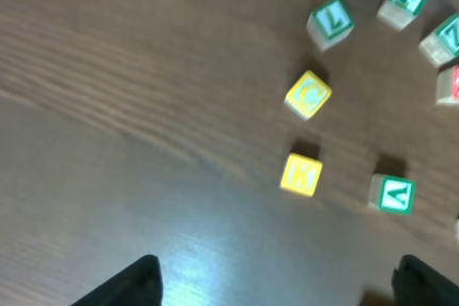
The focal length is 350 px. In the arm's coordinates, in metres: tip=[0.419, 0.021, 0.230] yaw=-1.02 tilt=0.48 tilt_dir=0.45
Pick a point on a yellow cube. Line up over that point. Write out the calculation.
Yellow cube: at (302, 167)
Spot straight below the gripper: (261, 192)
Gap right in the image ≈ 0.035 m
Gap up in the image ≈ 0.026 m
Image right, in the arm's axes = (cos(yaw), sin(yaw)) = (cos(-1.02), sin(-1.02)) = (0.523, -0.852)
Image up, in the arm's axes = (-sin(yaw), cos(yaw)) = (0.852, 0.523)
Move = gap right × image right + gap up × image up = 0.035 × (0.523, -0.852) + 0.026 × (0.852, 0.523) = (0.040, -0.016) m
Target = tip + move = (0.419, 0.021) + (0.040, -0.016) = (0.459, 0.005) m
Distance to move = √(0.040² + (-0.016)²) = 0.043 m
Lined up before moving (within 0.02 m)? 0.043 ≥ 0.02, so no
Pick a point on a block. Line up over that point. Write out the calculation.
Block: at (452, 37)
Spot straight below the gripper: (261, 192)
Gap right in the image ≈ 0.170 m
Gap up in the image ≈ 0.142 m
Image right, in the arm's axes = (cos(yaw), sin(yaw)) = (cos(-1.02), sin(-1.02)) = (0.523, -0.852)
Image up, in the arm's axes = (-sin(yaw), cos(yaw)) = (0.852, 0.523)
Move = gap right × image right + gap up × image up = 0.170 × (0.523, -0.852) + 0.142 × (0.852, 0.523) = (0.210, -0.071) m
Target = tip + move = (0.419, 0.021) + (0.210, -0.071) = (0.629, -0.050) m
Distance to move = √(0.210² + (-0.071)²) = 0.222 m
Lined up before moving (within 0.02 m)? 0.222 ≥ 0.02, so no
